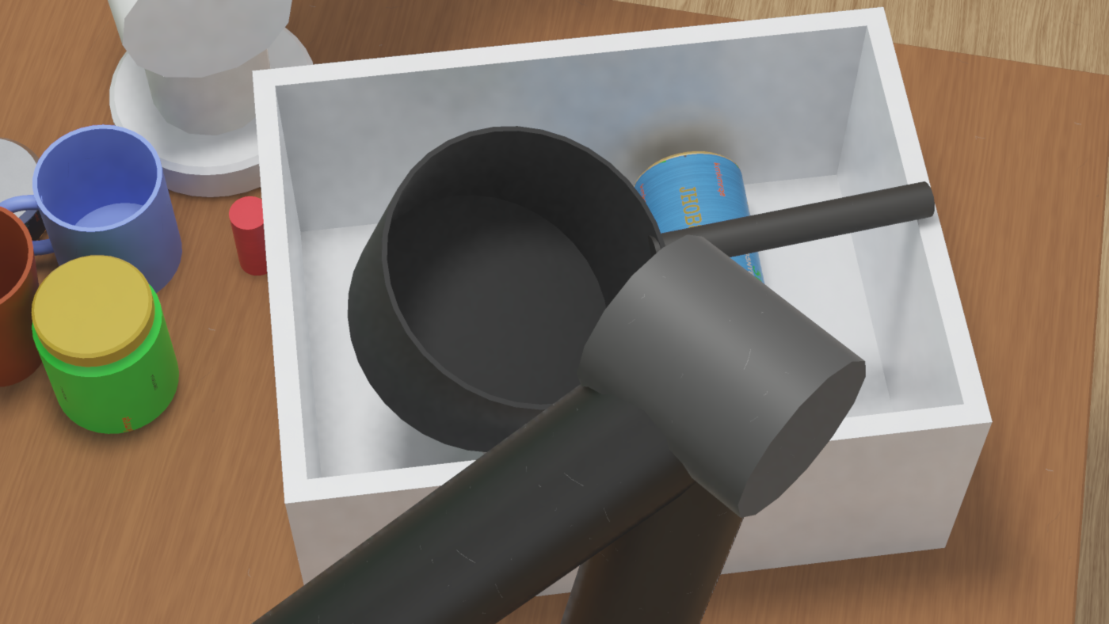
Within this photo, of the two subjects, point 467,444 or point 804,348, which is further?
point 467,444

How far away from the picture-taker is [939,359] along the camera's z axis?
129.7 cm

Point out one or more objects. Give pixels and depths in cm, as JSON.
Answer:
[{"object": "cylinder", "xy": [249, 234], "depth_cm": 144.7}, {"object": "jar", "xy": [104, 344], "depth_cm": 134.6}]

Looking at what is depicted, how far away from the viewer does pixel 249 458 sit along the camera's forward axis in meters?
1.420

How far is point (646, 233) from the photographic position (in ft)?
4.186

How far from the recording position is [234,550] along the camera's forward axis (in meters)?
1.387

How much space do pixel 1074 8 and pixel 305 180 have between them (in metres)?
1.198

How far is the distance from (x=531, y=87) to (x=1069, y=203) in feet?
1.305

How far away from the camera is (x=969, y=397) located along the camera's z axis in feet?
4.108

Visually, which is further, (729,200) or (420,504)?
(729,200)

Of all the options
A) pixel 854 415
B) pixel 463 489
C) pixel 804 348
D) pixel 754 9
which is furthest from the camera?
pixel 754 9

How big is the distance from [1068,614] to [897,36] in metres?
1.101

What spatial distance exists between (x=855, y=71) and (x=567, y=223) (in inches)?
9.14

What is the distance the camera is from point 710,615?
4.482 feet

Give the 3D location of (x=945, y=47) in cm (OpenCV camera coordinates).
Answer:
(41.7, -28.2, 234.8)

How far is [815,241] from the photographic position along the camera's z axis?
150.3cm

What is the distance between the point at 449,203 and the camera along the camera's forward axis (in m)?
1.333

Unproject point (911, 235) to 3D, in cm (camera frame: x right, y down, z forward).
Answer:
(21.6, -4.6, 133.2)
